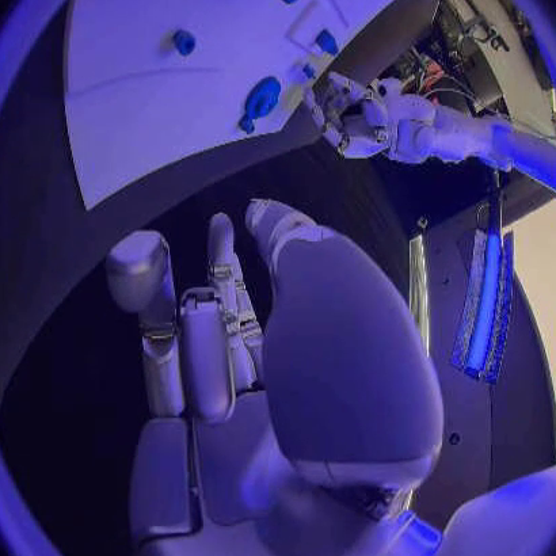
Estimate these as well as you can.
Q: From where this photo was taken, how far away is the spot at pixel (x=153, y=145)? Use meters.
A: 0.153 meters or so.
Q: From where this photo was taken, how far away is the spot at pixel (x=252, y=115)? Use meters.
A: 0.230 meters or so.
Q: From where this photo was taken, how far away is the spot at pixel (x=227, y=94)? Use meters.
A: 0.175 meters or so.
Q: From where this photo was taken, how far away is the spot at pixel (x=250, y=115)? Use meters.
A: 0.226 meters or so.
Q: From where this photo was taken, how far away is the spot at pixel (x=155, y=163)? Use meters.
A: 0.174 meters or so.
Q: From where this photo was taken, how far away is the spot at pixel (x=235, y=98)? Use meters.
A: 0.192 meters or so.
